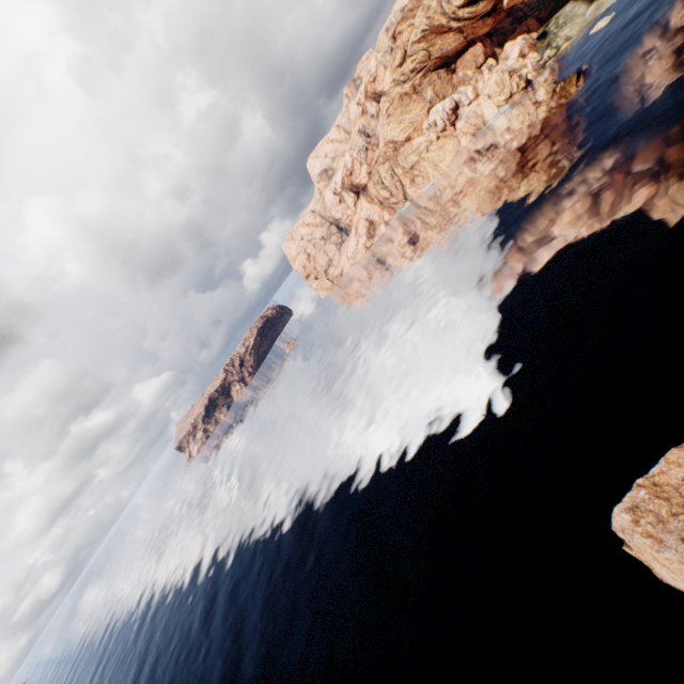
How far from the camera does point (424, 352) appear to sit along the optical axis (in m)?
52.7

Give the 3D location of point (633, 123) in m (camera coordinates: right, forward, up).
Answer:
(37.42, 43.94, 28.08)

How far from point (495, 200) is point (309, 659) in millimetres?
73552

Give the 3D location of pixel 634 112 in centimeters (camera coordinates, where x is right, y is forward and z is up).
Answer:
(3859, 4516, 3027)

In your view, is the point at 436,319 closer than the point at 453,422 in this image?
No

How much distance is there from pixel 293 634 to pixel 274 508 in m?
25.4

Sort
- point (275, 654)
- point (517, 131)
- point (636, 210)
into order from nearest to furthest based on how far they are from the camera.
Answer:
point (636, 210) → point (275, 654) → point (517, 131)

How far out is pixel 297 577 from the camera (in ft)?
148

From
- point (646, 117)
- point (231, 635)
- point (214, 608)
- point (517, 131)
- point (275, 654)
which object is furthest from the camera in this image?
point (517, 131)

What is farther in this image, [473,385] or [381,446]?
[381,446]

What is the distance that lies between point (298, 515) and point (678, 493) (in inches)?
1880

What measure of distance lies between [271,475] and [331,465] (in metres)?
25.2

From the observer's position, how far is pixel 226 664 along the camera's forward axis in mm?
46719

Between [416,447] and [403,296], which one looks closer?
[416,447]

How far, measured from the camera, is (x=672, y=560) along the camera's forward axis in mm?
17469

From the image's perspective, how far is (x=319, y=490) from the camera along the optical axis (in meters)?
54.2

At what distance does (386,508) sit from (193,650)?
46831mm

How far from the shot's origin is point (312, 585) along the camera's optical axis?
4181cm

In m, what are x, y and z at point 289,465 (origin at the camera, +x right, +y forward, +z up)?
(-10.82, 69.94, -25.24)

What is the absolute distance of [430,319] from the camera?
57.6m

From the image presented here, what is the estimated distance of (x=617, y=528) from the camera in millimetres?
20516

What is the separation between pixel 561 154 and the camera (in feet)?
178

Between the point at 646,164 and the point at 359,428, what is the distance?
48830 mm
